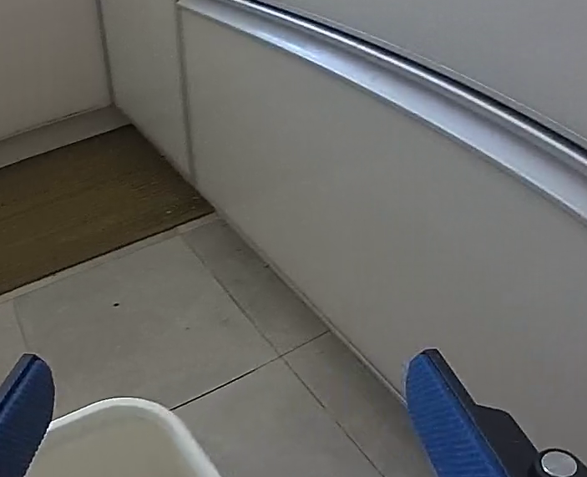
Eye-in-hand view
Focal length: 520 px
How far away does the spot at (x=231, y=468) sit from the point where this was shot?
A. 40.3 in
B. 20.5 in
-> B
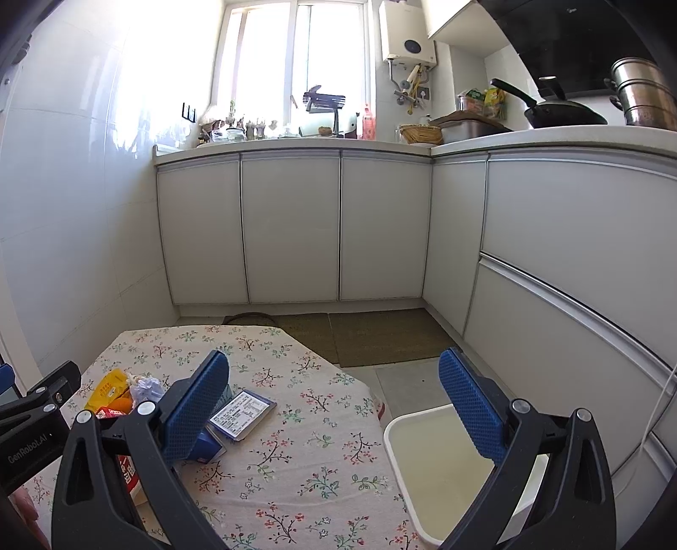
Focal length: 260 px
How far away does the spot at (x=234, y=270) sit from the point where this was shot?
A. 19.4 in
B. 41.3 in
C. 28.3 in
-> B
